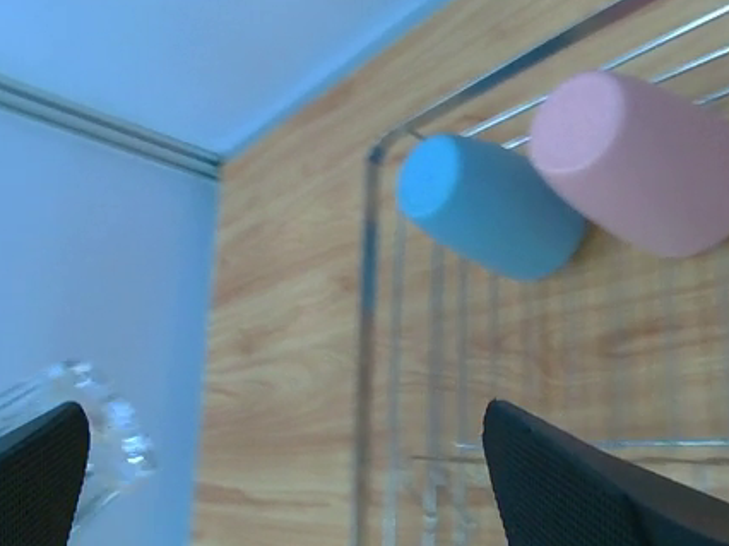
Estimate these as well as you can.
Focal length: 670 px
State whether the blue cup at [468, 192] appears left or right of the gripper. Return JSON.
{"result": "right"}
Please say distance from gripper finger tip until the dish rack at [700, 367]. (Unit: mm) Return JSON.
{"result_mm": 317}
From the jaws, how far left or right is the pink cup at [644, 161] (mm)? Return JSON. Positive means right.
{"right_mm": 161}
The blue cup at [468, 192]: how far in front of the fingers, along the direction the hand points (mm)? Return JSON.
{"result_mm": 219}
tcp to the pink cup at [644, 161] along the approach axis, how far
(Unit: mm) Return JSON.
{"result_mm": 171}
